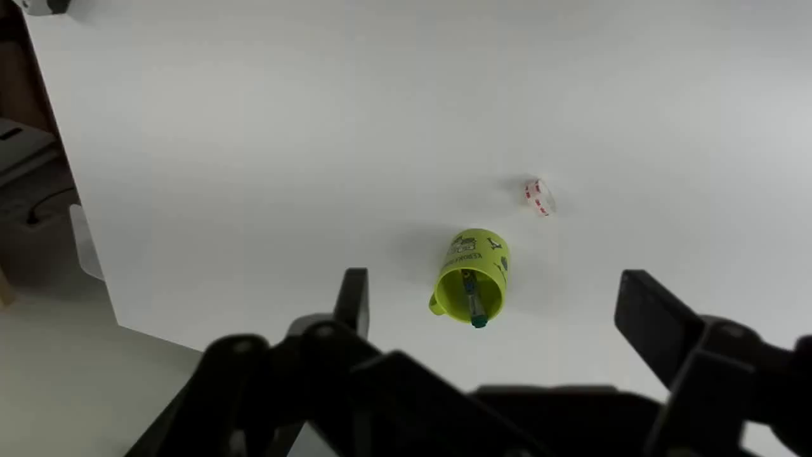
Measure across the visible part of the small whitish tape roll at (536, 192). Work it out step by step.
Actual span: about 4.7 cm
Edge pixels: (529, 180), (549, 214)
Span in the image = sqrt((549 - 529)^2 + (214 - 180)^2) = 39 px
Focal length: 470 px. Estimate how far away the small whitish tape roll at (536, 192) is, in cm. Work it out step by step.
Depth = focal length * actual span / span in the image = 470 * 4.7 / 39 = 56.6 cm
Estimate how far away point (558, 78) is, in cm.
50.4
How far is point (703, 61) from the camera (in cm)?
46.2
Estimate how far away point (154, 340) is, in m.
1.212
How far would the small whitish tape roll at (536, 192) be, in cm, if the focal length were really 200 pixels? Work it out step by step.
Depth = focal length * actual span / span in the image = 200 * 4.7 / 39 = 24.1 cm
